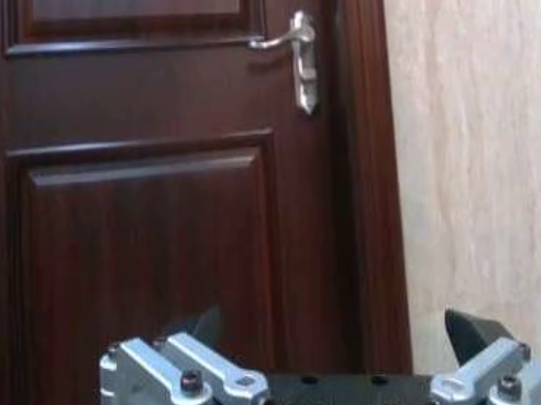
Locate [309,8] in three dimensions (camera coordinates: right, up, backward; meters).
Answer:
(0.076, 0.274, -0.871)

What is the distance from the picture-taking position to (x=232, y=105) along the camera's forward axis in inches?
33.50

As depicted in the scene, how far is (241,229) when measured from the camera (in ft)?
2.770

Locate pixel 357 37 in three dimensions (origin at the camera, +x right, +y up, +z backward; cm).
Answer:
(14.6, 20.6, -76.3)

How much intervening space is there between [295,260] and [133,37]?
0.409m

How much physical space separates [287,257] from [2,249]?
465mm

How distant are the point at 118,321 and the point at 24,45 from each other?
0.383 m

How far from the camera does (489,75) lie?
2.610 feet

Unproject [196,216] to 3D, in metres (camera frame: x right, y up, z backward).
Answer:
(-0.125, -0.016, -0.838)

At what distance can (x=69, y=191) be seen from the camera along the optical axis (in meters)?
0.820

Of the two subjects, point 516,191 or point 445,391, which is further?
point 516,191

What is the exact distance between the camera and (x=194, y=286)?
834 millimetres

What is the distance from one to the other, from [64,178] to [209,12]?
1.070 ft

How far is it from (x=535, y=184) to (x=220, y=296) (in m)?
0.569

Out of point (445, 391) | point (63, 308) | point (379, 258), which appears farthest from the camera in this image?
point (63, 308)

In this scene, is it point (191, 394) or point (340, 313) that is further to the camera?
point (340, 313)

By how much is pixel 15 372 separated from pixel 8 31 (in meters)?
0.420

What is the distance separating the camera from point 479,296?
2.535 ft

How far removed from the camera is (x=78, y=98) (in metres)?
0.828

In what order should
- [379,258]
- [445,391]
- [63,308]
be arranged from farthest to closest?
1. [63,308]
2. [379,258]
3. [445,391]

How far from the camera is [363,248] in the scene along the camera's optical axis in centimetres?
75.5

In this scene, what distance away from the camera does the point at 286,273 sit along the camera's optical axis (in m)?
0.848

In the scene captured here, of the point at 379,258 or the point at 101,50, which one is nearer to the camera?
the point at 379,258
